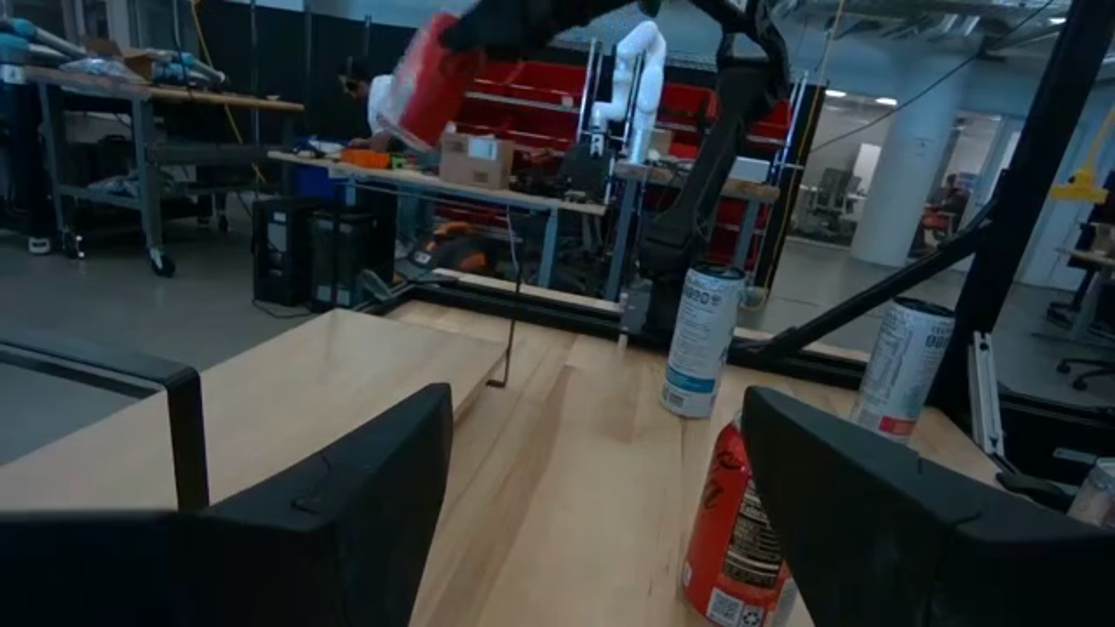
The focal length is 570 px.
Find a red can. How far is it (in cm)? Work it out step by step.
Position in the image: (436, 72)
Edges: (399, 61), (462, 98)
Size in the image = sqrt((462 - 399)**2 + (98 - 61)**2) = 73 px
Physical size ~ 6.4 cm
Depth = focal length * physical size / size in the image = 570 * 6.4 / 73 = 50.0 cm
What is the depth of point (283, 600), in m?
0.05
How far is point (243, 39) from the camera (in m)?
3.97
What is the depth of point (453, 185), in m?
2.98
